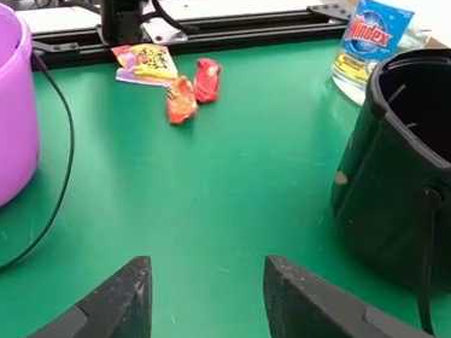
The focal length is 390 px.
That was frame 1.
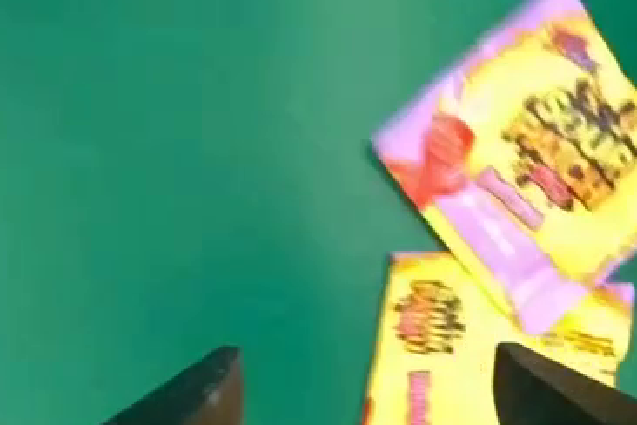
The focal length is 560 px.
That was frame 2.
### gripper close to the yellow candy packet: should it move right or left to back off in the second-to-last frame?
right

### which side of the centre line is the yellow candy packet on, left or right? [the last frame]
right

